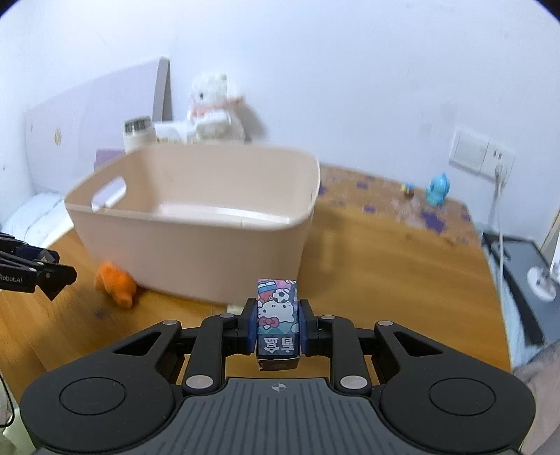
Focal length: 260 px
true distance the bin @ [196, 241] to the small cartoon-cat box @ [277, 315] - 11.7 cm
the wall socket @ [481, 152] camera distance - 43.2 cm
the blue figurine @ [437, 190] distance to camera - 47.3 cm
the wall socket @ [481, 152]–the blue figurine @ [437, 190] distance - 16.5 cm
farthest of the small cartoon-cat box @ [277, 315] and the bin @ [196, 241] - the bin
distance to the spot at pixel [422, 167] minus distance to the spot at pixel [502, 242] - 13.7 cm
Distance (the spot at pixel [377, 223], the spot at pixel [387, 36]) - 41.4 cm
